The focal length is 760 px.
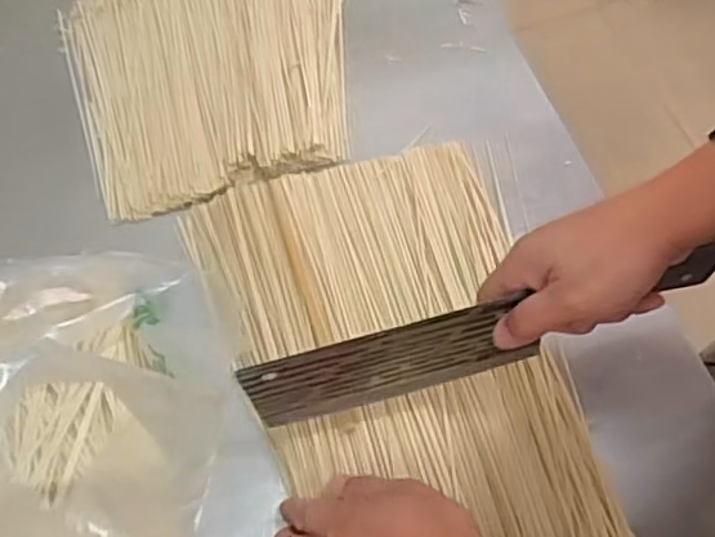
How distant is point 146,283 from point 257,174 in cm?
14.7

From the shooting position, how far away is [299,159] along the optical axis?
2.201ft

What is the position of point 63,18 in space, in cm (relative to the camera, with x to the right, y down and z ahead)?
(-29.0, -24.8, 75.8)

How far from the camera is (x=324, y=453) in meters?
0.553

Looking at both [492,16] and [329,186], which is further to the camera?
[492,16]

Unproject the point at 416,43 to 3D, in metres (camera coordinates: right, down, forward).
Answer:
(0.059, -0.224, 0.740)

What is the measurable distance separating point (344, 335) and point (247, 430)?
10.0cm

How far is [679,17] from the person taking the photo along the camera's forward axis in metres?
1.654

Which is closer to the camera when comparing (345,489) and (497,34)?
(345,489)

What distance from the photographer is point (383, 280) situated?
611 mm

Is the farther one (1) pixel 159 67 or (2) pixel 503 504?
(1) pixel 159 67

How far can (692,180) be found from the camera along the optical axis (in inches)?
15.40

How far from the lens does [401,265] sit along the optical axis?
0.617 meters

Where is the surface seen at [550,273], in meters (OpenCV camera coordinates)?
(0.110, 0.003, 0.427)

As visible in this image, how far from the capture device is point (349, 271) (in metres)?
0.619

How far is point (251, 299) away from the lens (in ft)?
1.995

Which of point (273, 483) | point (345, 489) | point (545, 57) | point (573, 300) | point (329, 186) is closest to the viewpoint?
point (573, 300)

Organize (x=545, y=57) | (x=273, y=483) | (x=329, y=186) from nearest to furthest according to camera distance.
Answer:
(x=273, y=483), (x=329, y=186), (x=545, y=57)

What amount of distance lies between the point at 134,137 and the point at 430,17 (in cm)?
31.0

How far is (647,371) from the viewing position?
31.58 inches

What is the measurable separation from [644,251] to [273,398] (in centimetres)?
24.0

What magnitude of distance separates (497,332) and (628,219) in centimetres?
11.0

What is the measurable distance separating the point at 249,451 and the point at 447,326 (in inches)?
7.97
